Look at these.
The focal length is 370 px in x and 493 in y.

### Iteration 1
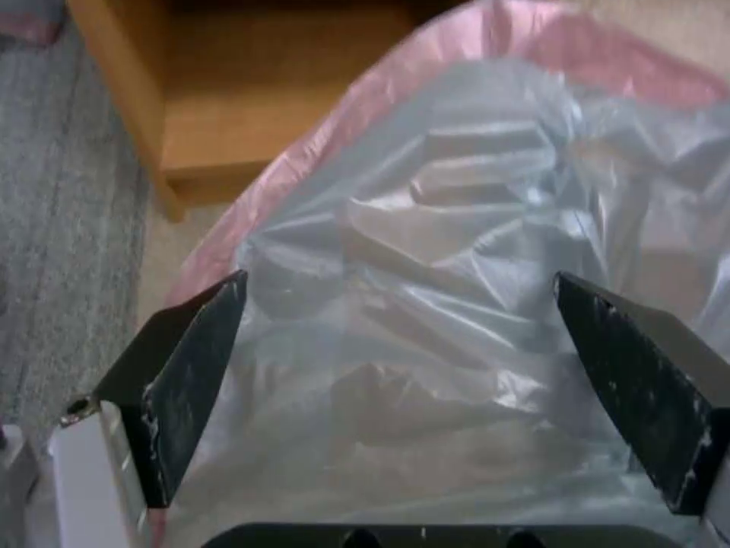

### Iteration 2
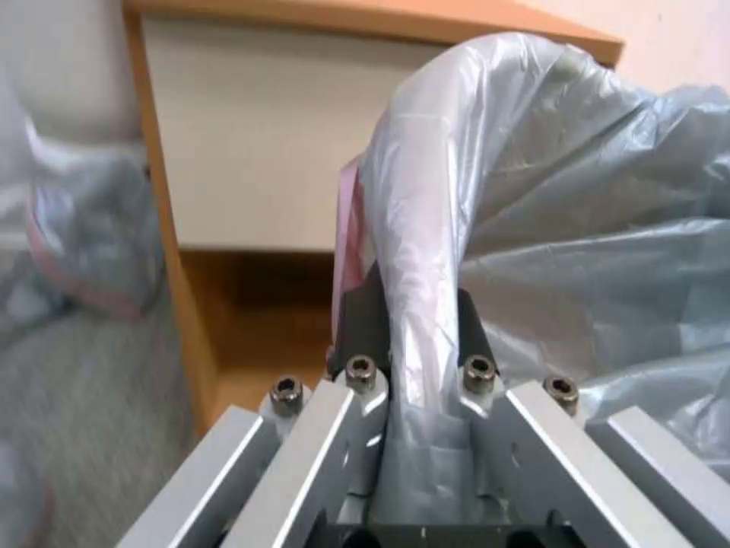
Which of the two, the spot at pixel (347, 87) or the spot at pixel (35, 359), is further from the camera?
spot at pixel (35, 359)

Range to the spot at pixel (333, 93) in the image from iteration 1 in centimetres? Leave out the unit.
44.6

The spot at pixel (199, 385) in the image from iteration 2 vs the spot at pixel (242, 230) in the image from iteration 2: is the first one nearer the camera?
no

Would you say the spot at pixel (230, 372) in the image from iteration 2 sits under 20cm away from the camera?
no

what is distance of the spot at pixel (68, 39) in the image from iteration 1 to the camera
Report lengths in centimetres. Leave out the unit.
52.1

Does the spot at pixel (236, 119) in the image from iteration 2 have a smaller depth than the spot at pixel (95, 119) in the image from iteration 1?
yes

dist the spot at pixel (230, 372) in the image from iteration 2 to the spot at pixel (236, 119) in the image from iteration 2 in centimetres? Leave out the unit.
31.2

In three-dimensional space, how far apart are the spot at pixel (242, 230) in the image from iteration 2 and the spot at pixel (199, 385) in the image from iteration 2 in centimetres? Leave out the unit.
17.3

